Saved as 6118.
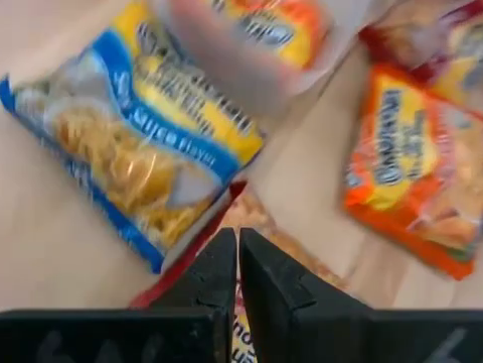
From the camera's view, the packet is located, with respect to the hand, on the left.
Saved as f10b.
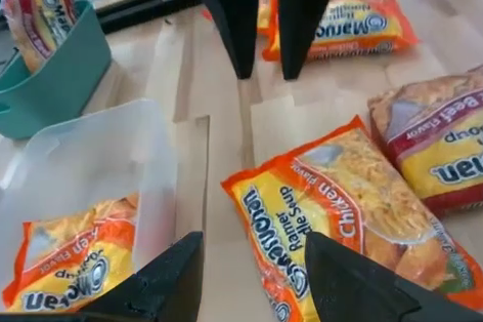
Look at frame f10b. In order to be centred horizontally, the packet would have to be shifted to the left.
